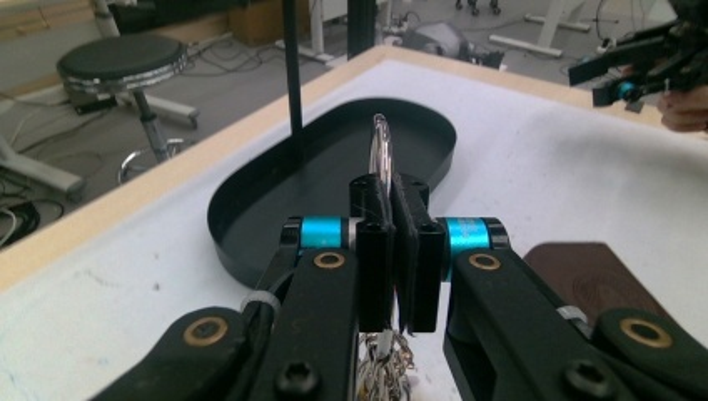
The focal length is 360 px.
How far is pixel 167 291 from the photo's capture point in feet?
0.905

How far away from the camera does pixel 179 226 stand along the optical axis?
1.073 feet

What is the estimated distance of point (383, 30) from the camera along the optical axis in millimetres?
2498

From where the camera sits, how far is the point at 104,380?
22.8 cm

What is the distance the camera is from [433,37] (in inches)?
73.93

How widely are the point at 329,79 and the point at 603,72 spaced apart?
0.377 m

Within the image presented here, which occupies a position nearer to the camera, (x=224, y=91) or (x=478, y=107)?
(x=478, y=107)

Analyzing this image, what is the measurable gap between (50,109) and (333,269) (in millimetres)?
2298

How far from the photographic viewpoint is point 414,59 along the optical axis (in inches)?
26.82

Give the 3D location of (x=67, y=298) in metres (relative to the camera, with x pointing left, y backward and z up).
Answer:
(0.216, -0.271, -0.074)

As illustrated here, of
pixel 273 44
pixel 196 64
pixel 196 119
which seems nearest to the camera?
pixel 196 119

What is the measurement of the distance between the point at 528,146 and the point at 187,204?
0.384 m

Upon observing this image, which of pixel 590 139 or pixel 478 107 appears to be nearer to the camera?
pixel 590 139

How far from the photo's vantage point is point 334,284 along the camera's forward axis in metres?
0.067

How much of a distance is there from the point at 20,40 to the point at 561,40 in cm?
305.8

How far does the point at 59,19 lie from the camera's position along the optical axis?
1.352 m

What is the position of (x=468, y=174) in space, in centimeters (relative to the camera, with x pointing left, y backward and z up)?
(-12.3, -38.9, 2.8)
